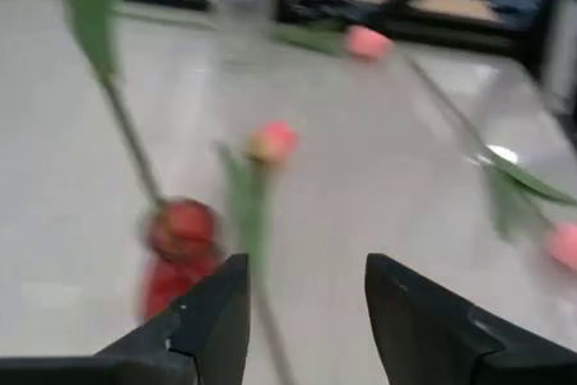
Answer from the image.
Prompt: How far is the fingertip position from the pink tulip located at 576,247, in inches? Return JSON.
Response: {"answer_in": 12.5}

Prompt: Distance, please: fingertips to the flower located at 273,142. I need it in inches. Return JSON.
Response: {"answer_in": 10.1}

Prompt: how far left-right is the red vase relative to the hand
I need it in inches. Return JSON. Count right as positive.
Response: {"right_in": -2.0}

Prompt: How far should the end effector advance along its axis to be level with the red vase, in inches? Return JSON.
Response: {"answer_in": 3.1}

